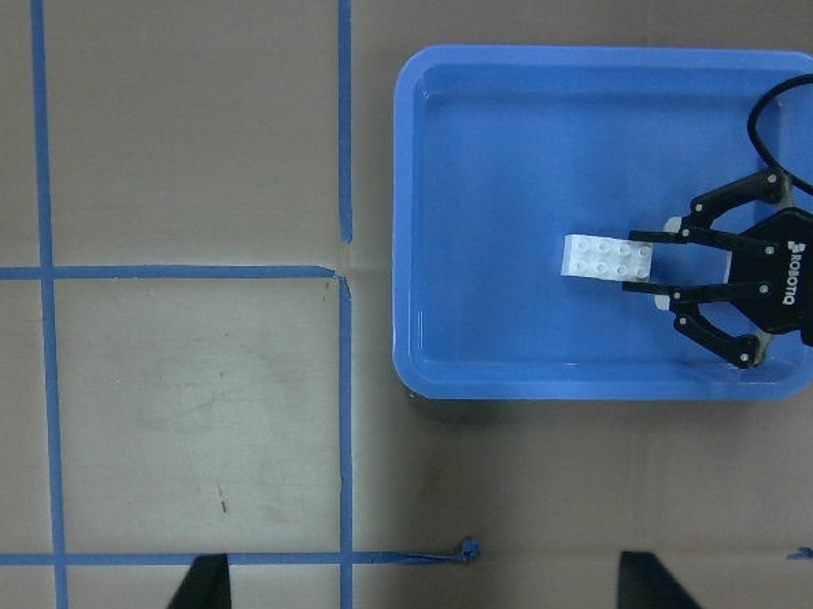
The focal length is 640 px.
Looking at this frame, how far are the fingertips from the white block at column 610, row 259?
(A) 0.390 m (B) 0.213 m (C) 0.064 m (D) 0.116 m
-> (A)
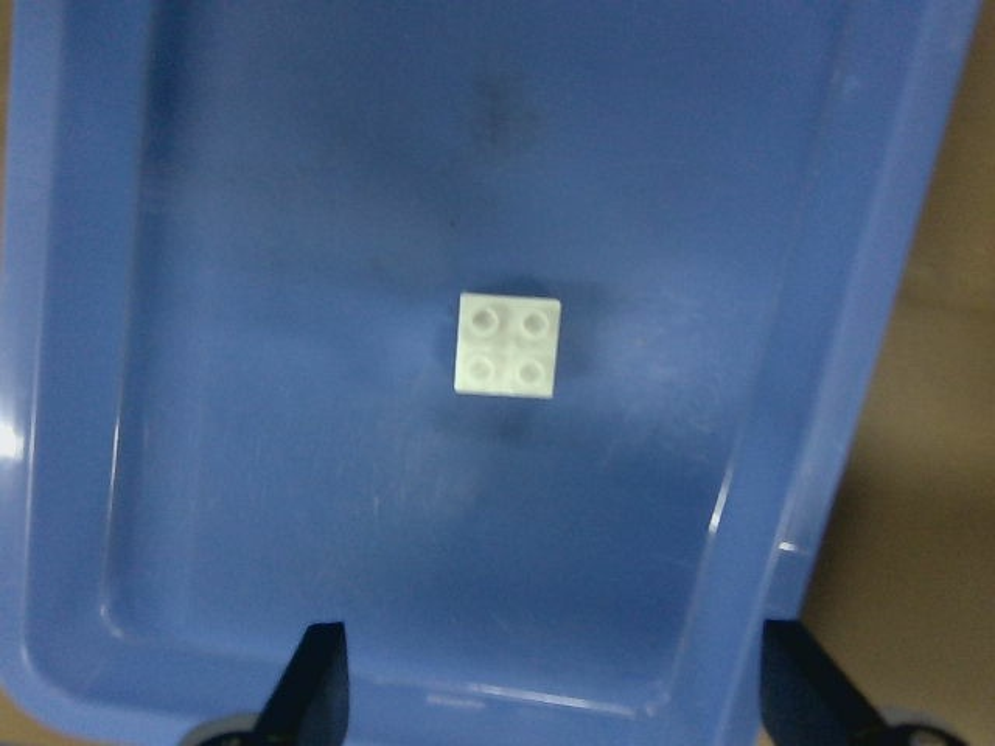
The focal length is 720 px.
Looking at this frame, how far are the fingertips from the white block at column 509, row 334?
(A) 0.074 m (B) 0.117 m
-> (B)
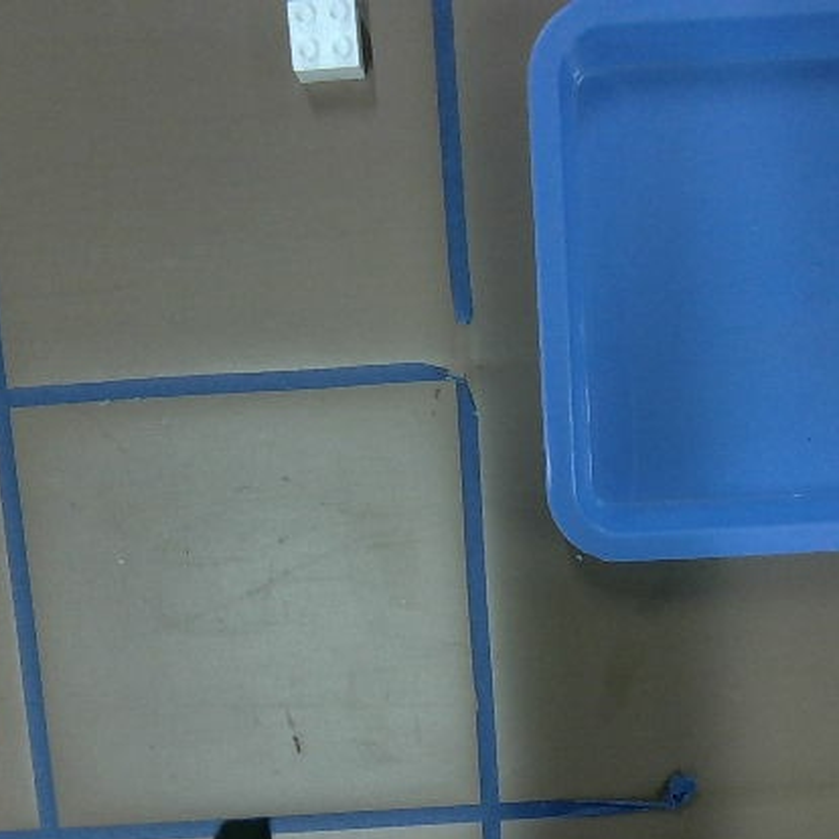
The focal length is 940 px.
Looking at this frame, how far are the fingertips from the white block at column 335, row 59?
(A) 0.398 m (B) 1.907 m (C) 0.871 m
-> (A)
